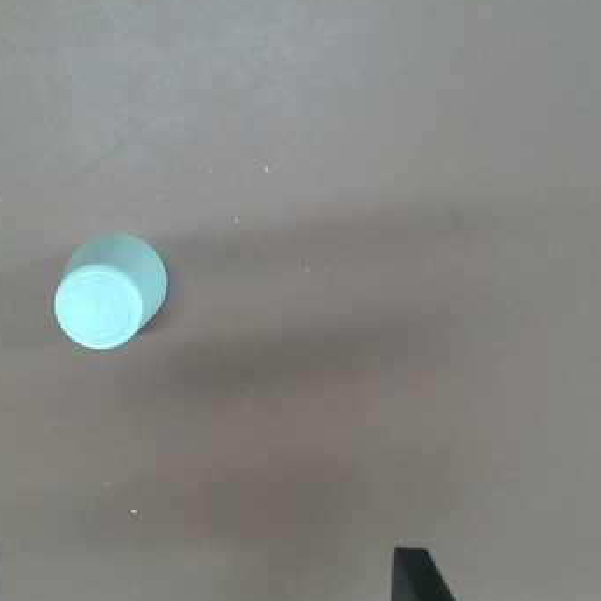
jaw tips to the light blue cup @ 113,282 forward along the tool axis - 27.2 centimeters
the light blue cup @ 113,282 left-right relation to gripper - Left
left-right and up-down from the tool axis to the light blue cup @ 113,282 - 6.9 centimeters to the left, then 5.0 centimeters up
